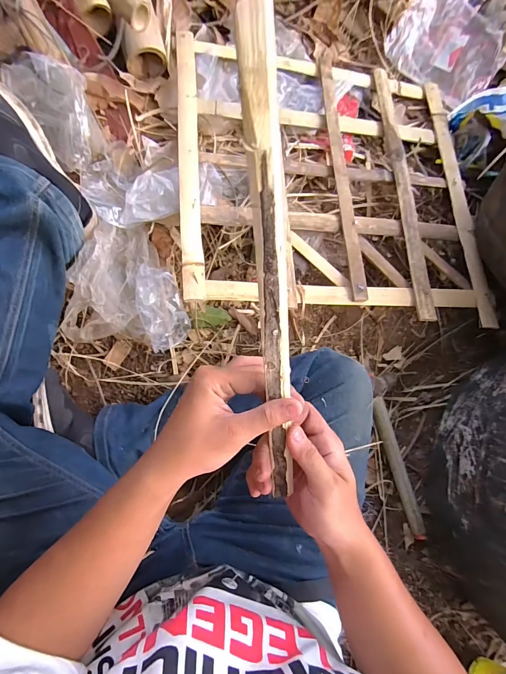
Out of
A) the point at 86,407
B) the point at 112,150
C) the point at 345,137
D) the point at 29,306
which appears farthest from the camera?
the point at 345,137

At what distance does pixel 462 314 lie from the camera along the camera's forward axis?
2.227 feet

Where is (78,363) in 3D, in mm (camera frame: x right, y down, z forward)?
(-298, 54, 573)

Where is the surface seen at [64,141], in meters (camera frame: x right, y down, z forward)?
(-0.311, -0.307, 0.607)

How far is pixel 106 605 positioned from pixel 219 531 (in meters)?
0.19

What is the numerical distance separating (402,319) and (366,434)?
27.9 centimetres

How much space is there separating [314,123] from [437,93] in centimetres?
28.9

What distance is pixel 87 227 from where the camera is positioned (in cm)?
59.6

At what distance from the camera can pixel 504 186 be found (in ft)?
1.91

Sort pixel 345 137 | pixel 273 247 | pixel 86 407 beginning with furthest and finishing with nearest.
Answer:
1. pixel 345 137
2. pixel 86 407
3. pixel 273 247

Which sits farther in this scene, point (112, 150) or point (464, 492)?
point (112, 150)

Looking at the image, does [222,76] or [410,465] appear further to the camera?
[222,76]

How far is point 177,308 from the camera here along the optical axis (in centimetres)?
59.8

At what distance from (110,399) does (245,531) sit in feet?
1.06

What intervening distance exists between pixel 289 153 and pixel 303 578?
70.3 cm

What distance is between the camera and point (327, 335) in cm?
63.8

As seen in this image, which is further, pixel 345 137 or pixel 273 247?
pixel 345 137

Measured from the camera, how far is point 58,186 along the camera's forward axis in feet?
1.79

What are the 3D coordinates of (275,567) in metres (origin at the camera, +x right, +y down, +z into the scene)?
(0.027, 0.301, 0.402)

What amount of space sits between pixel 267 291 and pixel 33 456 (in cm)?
35.7

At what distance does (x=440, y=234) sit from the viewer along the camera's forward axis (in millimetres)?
664

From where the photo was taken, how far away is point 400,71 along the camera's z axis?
81.2cm

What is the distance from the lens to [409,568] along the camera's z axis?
23.12 inches
